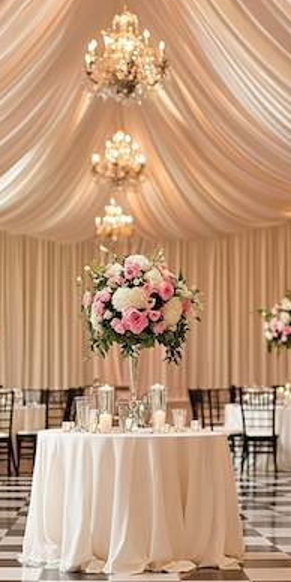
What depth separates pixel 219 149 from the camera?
1144 centimetres

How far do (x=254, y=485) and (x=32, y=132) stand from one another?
12.8 feet

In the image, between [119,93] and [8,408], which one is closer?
[119,93]

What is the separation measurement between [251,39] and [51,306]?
32.5ft

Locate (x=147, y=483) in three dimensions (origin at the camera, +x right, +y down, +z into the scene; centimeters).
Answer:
(1, 100, 611)

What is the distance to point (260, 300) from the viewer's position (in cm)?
1769

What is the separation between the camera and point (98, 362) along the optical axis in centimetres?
1804

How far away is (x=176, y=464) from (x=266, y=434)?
7034mm

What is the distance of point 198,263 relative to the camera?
1795cm

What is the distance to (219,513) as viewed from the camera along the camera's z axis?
247 inches

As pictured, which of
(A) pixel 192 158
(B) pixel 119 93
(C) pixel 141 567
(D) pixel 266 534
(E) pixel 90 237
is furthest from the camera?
(E) pixel 90 237

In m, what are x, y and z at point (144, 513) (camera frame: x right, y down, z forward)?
(0.00, 1.15, 6.12)

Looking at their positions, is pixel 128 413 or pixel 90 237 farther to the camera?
pixel 90 237

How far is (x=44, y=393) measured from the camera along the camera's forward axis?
13.8 m

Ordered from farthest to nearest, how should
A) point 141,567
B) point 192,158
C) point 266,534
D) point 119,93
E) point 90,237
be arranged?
point 90,237
point 192,158
point 119,93
point 266,534
point 141,567

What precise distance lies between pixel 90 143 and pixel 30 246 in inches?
204

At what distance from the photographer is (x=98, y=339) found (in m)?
6.80

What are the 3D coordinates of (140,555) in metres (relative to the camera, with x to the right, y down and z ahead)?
(-0.03, 1.37, 6.11)

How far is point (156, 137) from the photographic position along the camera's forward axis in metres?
12.5

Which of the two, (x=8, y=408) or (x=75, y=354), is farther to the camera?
(x=75, y=354)

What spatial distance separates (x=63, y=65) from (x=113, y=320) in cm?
357

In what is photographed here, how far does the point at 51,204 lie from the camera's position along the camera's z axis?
555 inches

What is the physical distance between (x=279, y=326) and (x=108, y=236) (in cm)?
256
